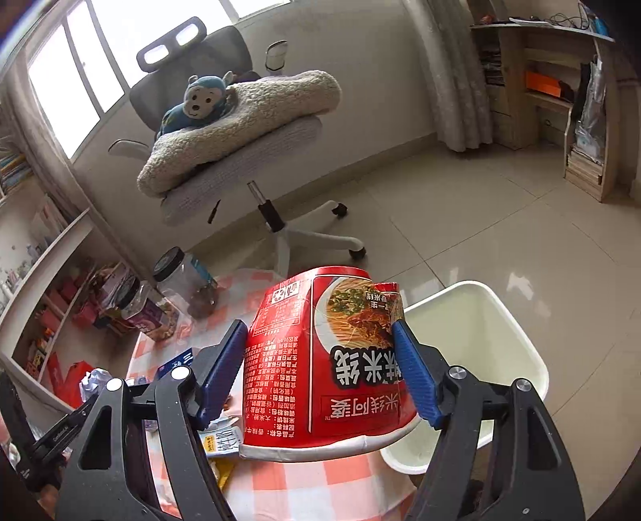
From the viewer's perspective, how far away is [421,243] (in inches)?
31.44

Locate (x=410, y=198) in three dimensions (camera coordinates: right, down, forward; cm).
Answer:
(39.0, -27.8, 100.2)

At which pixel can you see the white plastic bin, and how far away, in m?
[481, 333], 0.351 m

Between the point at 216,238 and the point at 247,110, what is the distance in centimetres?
106.5

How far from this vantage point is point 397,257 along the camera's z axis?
79.6cm

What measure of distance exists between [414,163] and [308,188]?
0.605 metres

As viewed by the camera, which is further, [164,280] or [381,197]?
[381,197]

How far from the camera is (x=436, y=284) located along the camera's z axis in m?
0.661

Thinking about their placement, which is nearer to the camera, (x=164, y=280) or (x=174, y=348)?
(x=164, y=280)

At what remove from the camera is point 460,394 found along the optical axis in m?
0.061

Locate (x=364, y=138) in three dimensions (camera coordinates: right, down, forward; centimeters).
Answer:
(23.8, -67.3, 121.5)

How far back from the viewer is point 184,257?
48.8 centimetres

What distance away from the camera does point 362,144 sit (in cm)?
123.6

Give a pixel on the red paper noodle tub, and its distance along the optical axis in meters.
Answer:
(321, 361), 0.091 meters

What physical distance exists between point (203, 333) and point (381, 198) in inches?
36.08

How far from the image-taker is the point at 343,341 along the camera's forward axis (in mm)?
97

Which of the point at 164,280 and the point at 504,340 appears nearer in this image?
the point at 504,340

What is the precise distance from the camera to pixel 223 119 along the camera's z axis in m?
0.474

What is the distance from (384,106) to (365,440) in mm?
1417
